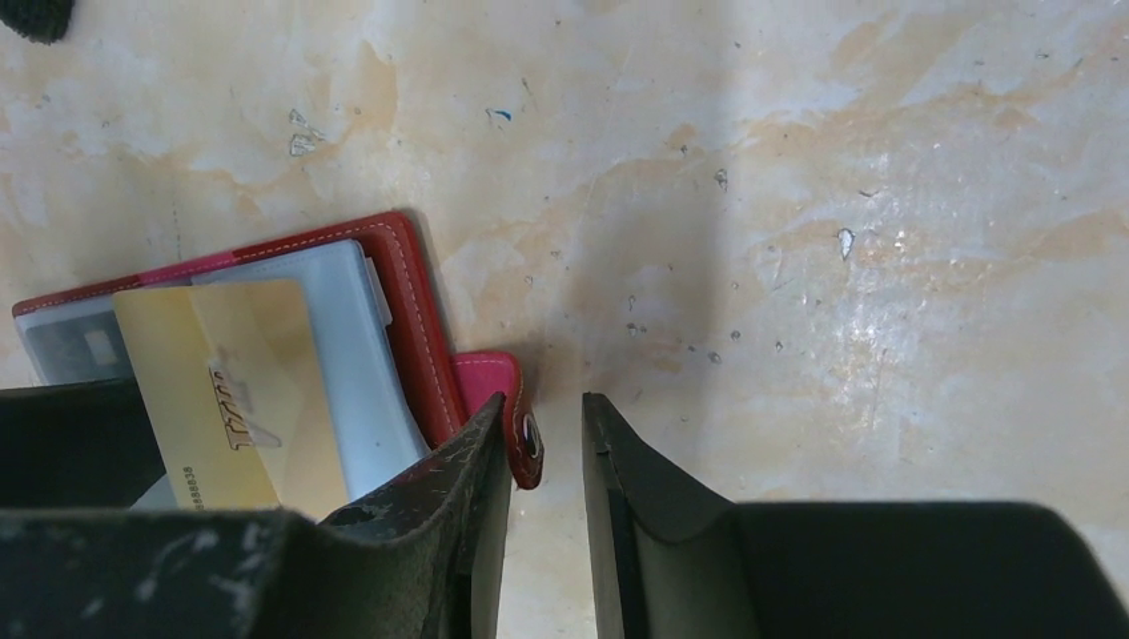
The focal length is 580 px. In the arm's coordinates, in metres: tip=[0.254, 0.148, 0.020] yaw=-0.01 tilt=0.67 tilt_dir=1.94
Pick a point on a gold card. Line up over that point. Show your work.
Gold card: pixel (221, 349)
Going straight down, the gripper lands at: (558, 392)
Offset right in the picture ~ -0.094 m
Offset up in the picture ~ 0.008 m
Picture right, in the arm's axes = (cos(yaw), sin(yaw)) = (cos(-0.01), sin(-0.01)) = (1.000, -0.010)
Picture up, in the arm's axes = (-sin(yaw), cos(yaw)) = (0.010, 1.000)
Move = offset right * picture right + offset up * picture up = -0.094 * (1.000, -0.010) + 0.008 * (0.010, 1.000) = (-0.094, 0.009) m
Goal = tip + move = (0.254, 0.148) + (-0.094, 0.009) = (0.160, 0.157) m
Length of the move = sqrt((-0.094)**2 + 0.009**2) = 0.094 m
Lined up to begin with (within 0.02 m)? 0.094 >= 0.02, so no
